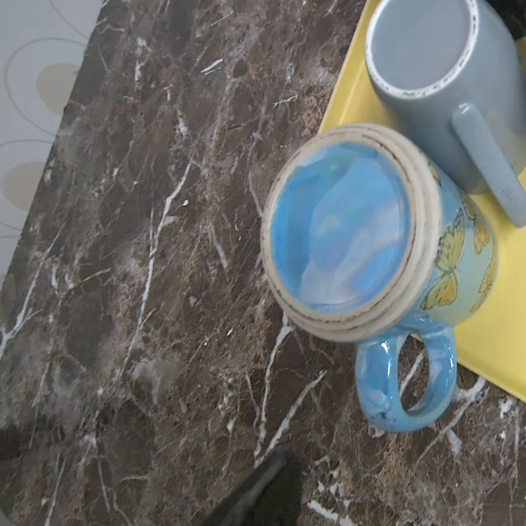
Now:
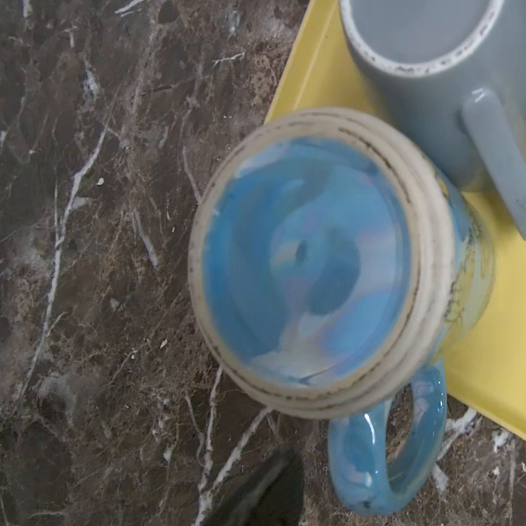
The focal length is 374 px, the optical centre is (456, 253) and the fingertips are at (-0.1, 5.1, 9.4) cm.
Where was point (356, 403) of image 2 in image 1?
[373, 325]
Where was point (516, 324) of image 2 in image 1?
[518, 303]
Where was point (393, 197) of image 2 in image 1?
[397, 179]
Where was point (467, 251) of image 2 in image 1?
[456, 221]
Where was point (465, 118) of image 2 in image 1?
[455, 126]
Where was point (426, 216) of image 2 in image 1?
[420, 191]
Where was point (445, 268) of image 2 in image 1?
[434, 226]
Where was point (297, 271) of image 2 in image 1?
[332, 236]
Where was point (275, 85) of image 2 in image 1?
[320, 119]
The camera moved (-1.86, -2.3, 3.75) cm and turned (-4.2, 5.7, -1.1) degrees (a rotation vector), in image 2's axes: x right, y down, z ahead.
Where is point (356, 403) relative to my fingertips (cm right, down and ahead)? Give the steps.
In image 1: (373, 325)
Lens distortion: small
Corrected for the turn = (373, 325) rotated by (4.2, -5.7, 1.1) degrees = (333, 296)
Parallax in y = 296 - 403 = -107 px
Pixels from centre = 296 - 253 = 43 px
Depth = (focal length * move down - pixels from centre * move ahead) / parallax = (374 * (-2.3) - 43 * 3.75) / (-107) = (-860.2 - 161.25) / (-107) = -1021.45 / (-107) = 9.5 cm
Right of the camera ≈ -2.5 cm
Down from the camera ≈ 3.6 cm
Offset = (right, down, depth) - fingertips = (-2.5, 3.6, 9.5) - (-0.1, 5.1, 9.4) = (-2.4, -1.5, 0.1) cm
Between the fingers? maybe
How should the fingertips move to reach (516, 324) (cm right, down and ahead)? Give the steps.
In image 1: (518, 303)
Lens distortion: small
Corrected for the turn = (518, 303) rotated by (4.2, -5.7, 1.1) degrees = (479, 276)
Parallax in y = 276 - 324 = -48 px
Pixels from centre = 276 - 253 = 23 px
Depth = (focal length * move down - pixels from centre * move ahead) / parallax = (374 * (-2.3) - 23 * 3.75) / (-48) = (-860.2 - 86.25) / (-48) = -946.45 / (-48) = 19.7 cm
Right of the camera ≈ 3.2 cm
Down from the camera ≈ 3.5 cm
Offset = (right, down, depth) - fingertips = (3.2, 3.5, 19.7) - (-0.1, 5.1, 9.4) = (3.3, -1.6, 10.3) cm
Between the fingers? no
